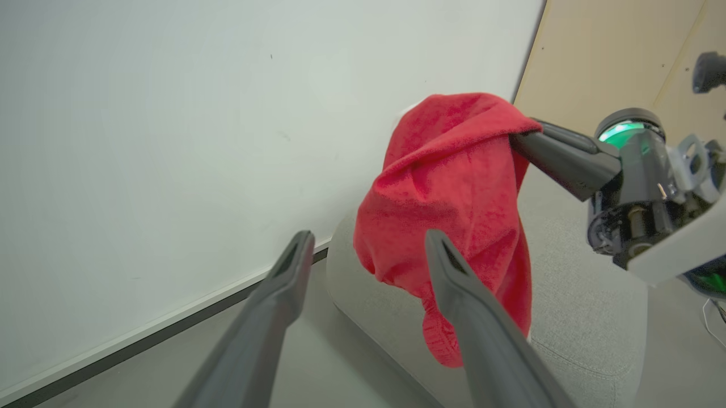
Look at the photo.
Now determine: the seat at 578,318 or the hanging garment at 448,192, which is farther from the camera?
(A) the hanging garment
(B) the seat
B
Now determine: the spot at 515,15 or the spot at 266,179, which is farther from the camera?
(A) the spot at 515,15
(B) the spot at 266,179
A
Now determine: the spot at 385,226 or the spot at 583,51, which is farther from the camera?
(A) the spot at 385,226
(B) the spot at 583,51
B
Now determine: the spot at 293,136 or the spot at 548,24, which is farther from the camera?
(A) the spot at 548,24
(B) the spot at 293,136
A
